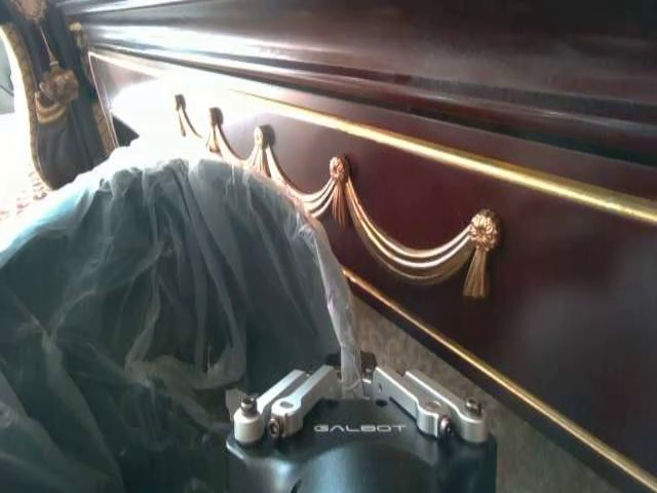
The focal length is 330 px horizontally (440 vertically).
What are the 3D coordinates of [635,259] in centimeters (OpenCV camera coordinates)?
(12.6, 0.2, 13.8)

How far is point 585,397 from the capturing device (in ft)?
0.551

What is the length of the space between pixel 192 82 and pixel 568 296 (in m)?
0.432

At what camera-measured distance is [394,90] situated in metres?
0.204

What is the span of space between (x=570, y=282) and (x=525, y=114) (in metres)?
0.064

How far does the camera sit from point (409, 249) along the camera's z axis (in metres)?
0.230

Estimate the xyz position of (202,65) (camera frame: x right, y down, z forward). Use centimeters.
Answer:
(-15.0, -16.5, 39.0)

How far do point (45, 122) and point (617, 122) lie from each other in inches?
59.10

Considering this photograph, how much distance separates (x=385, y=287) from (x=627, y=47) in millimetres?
169

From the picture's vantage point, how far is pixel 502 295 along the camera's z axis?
18.7 centimetres

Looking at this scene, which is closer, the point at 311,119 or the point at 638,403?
the point at 638,403

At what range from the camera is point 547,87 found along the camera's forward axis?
0.473ft

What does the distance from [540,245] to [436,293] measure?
6.9cm

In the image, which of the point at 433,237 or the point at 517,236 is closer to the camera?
the point at 517,236

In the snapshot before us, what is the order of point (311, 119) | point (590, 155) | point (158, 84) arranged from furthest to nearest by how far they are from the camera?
point (158, 84) > point (311, 119) > point (590, 155)

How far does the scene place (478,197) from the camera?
0.599 ft

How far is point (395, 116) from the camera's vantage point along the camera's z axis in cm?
21.0

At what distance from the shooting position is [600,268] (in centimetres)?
14.8

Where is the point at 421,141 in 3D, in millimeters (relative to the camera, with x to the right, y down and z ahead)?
(54, -51, 201)

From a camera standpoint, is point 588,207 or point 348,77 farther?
point 348,77

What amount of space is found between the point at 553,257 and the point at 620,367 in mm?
46

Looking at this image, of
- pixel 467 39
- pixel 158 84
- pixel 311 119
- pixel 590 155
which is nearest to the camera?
pixel 590 155

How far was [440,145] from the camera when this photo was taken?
19.2 cm
